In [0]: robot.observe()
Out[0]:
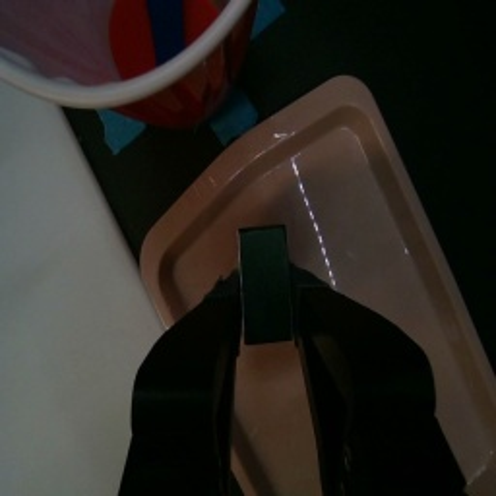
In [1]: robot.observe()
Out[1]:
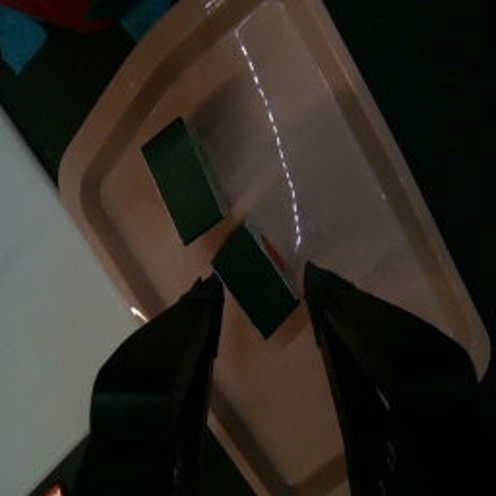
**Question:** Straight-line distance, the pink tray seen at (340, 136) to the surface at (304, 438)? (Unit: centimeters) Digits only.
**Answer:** 13.4

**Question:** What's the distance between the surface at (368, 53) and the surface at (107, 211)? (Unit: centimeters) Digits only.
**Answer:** 15.2

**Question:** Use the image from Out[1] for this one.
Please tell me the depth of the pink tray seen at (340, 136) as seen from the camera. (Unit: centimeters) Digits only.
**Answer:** 16.0

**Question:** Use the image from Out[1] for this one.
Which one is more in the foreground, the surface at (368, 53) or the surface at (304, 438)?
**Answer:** surface at (368, 53)

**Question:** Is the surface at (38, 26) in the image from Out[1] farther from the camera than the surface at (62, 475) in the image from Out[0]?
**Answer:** No

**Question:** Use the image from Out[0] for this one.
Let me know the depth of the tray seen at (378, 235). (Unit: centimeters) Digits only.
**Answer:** 17.5

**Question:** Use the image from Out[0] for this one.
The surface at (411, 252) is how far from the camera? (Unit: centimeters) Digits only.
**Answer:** 17.4

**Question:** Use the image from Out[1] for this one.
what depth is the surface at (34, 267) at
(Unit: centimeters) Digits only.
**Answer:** 16.6

